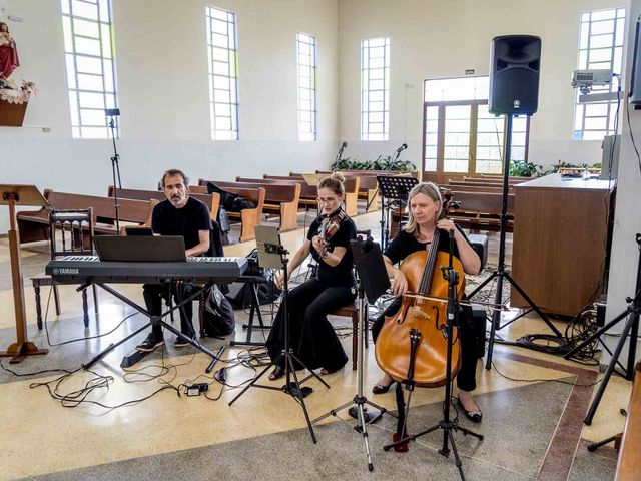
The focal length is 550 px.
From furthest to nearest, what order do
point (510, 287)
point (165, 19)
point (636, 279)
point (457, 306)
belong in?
point (165, 19) → point (510, 287) → point (636, 279) → point (457, 306)

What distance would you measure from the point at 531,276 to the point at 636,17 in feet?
6.34

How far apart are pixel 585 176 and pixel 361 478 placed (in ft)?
13.5

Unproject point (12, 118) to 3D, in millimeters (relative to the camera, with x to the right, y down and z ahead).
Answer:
(-4665, -1843, 8281)

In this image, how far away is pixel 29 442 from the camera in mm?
2568

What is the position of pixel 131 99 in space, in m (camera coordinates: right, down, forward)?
(-3.49, -2.60, 10.12)

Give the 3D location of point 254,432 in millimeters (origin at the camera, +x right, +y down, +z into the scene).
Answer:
(-316, 924, 2633)

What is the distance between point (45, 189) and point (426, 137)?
31.5 feet

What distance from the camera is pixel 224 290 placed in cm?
425

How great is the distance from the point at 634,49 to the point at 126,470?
127 inches

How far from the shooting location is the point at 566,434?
261 centimetres

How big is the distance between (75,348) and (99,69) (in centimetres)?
736

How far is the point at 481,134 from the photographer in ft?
45.0

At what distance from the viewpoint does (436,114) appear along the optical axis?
14266 millimetres

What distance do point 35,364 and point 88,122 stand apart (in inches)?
281

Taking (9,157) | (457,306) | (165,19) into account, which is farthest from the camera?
(165,19)

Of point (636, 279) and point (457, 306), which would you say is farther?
point (636, 279)

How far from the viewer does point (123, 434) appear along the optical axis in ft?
8.63

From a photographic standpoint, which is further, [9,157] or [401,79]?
[401,79]

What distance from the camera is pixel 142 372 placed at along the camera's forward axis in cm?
335

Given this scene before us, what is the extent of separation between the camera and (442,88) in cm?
1413

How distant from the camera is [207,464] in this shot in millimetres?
2371

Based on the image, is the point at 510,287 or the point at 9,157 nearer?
the point at 510,287
